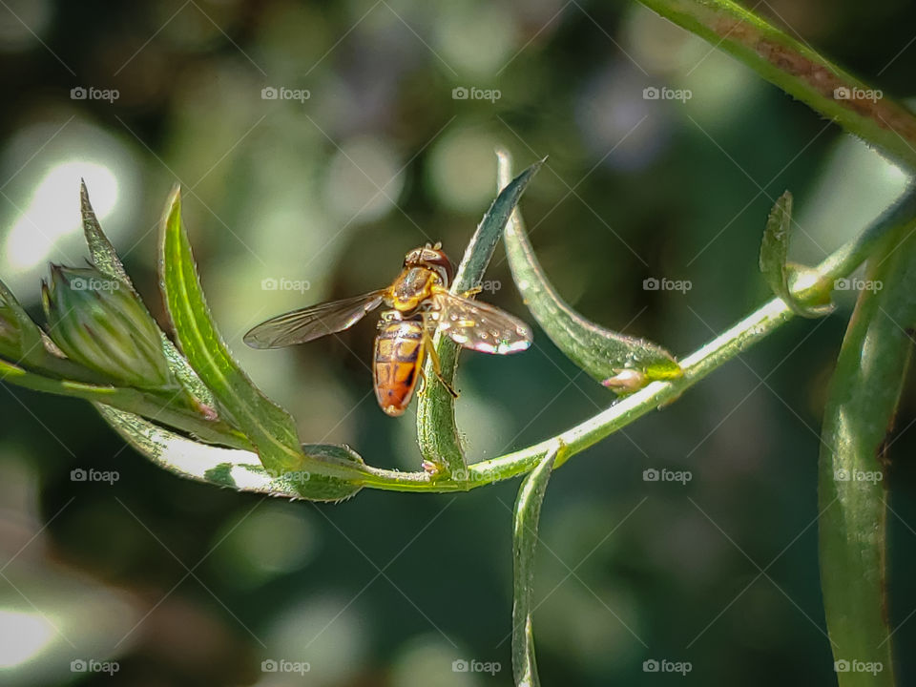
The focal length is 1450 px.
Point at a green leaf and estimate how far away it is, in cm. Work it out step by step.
Position in the image: (446, 349)
Endpoints: (428, 464), (534, 163)
Size in the image = √((534 − 428)² + (464 − 163)²) = 319 px
True size ≈ 1.2 cm
Distance = focal length × true size / size in the image = 1450 × 1.2 / 319 = 5.5 cm
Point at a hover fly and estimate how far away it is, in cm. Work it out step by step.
Position in the image: (405, 326)
Endpoints: (244, 338), (525, 323)
Size in the image = √((525 − 244)² + (338 − 323)²) = 281 px
True size ≈ 1.2 cm
Distance = focal length × true size / size in the image = 1450 × 1.2 / 281 = 6.2 cm
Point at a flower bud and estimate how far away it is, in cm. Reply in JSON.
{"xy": [104, 326], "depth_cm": 5.2}
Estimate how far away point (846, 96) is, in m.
0.062
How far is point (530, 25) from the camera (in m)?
0.088
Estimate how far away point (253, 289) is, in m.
0.089
